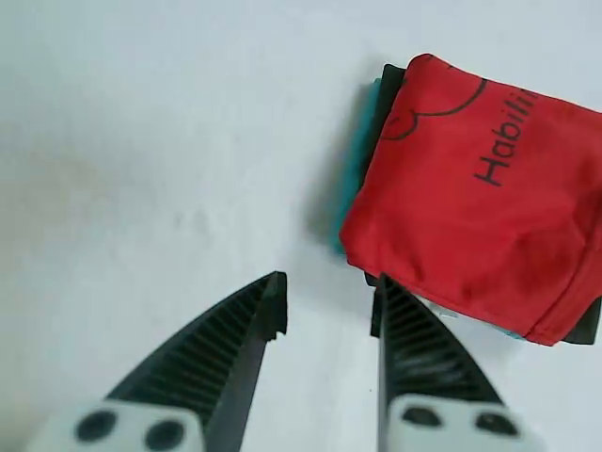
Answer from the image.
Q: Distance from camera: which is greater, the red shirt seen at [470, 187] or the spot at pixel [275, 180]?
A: The spot at pixel [275, 180]
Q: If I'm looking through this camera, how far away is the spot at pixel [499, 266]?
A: 25.1 centimetres
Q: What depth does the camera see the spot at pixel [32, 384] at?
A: 25.2 centimetres
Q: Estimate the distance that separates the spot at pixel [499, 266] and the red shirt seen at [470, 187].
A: 5.0 centimetres
